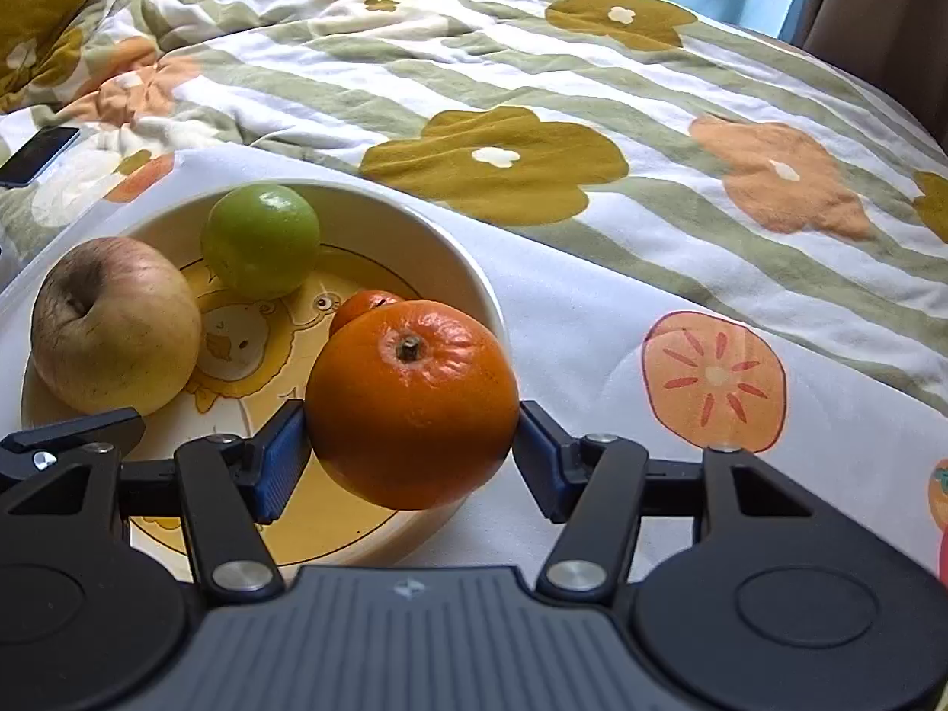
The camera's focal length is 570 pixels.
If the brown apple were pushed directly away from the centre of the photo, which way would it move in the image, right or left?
left
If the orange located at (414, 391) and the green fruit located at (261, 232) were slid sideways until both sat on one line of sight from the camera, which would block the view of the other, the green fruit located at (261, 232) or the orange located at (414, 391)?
the orange
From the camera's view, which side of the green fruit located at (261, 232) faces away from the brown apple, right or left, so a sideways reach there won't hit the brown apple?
right
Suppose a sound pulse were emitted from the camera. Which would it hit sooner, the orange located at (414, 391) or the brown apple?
the orange
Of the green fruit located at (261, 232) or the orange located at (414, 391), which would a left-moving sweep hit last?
the green fruit
